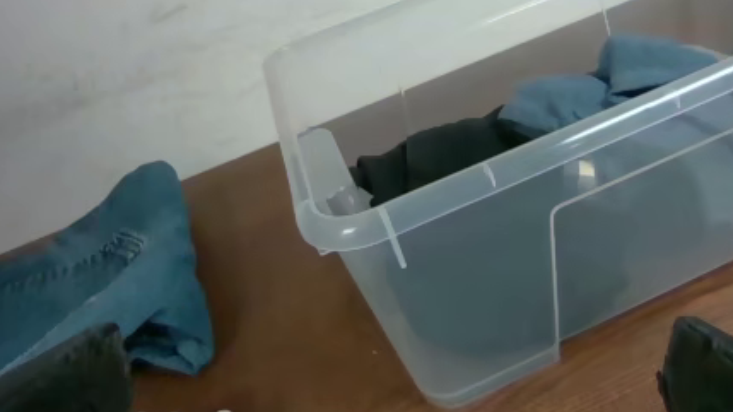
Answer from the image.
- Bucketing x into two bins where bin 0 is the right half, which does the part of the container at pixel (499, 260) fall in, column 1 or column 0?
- Column 0
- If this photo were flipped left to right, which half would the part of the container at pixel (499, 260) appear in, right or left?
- Left
